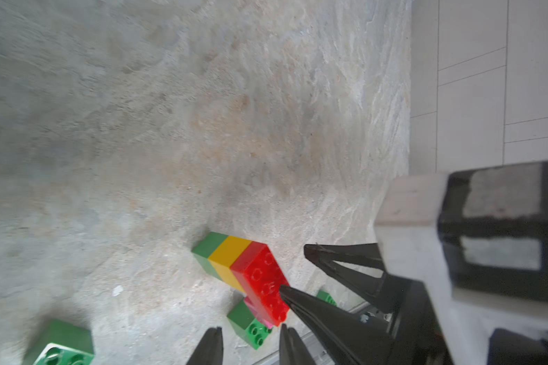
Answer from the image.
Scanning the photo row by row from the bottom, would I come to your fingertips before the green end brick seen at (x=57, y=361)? No.
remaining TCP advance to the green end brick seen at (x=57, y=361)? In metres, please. 0.031 m along the approach axis.
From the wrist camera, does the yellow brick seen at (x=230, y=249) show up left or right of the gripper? The answer is left.
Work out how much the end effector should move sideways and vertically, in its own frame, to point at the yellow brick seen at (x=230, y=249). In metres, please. Shift 0.020 m to the left and 0.044 m down.
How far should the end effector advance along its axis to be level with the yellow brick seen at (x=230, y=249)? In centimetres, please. 11.2 cm along the approach axis.
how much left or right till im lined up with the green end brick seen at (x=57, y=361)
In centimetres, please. 12.9 cm to the left, approximately.
